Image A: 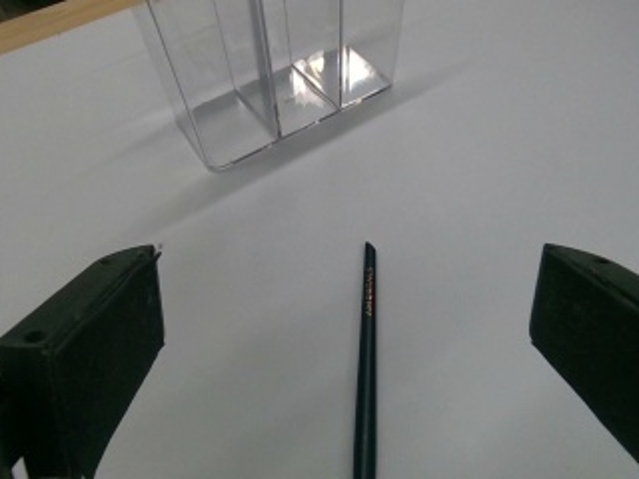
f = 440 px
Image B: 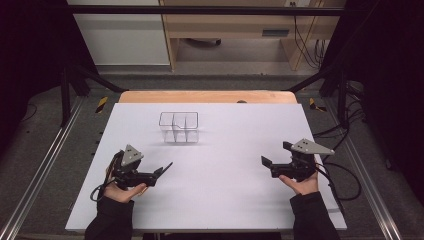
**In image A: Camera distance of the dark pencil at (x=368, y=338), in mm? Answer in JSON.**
{"answer_mm": 182}

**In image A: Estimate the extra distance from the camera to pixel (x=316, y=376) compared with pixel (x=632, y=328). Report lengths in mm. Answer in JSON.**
{"answer_mm": 103}

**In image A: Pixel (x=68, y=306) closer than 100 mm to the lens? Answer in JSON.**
{"answer": true}

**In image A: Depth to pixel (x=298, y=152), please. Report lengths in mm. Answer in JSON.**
{"answer_mm": 245}

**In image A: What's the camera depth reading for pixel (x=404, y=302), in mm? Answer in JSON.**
{"answer_mm": 192}

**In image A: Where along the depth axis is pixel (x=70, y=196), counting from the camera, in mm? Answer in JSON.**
{"answer_mm": 234}

